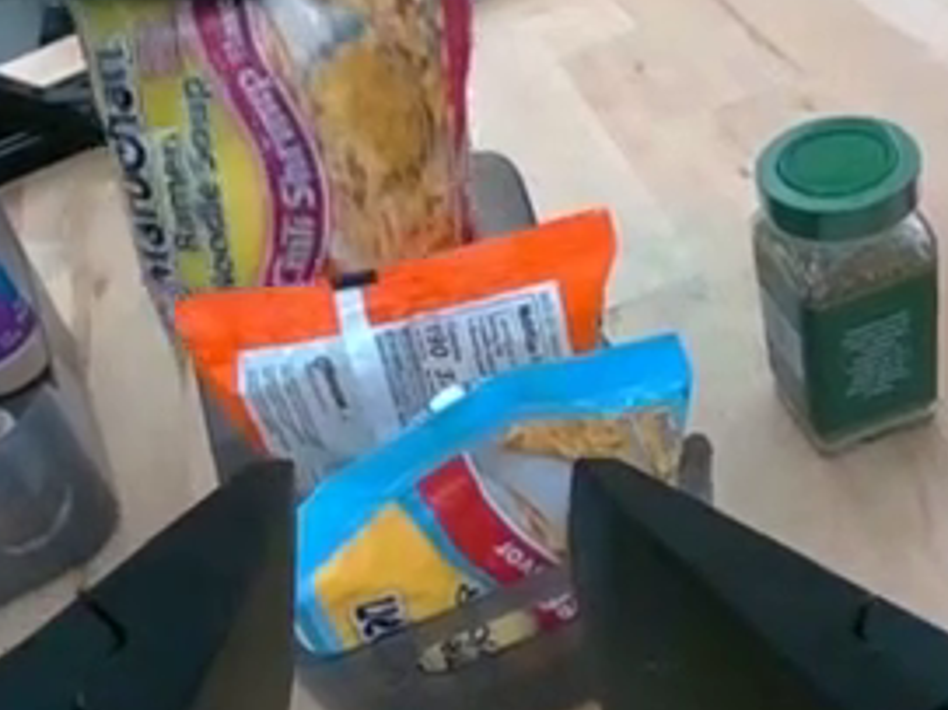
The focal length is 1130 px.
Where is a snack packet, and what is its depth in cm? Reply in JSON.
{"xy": [327, 358], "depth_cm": 31.8}
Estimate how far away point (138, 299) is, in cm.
59.6
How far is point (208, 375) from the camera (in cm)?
32.9
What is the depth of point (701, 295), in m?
0.459
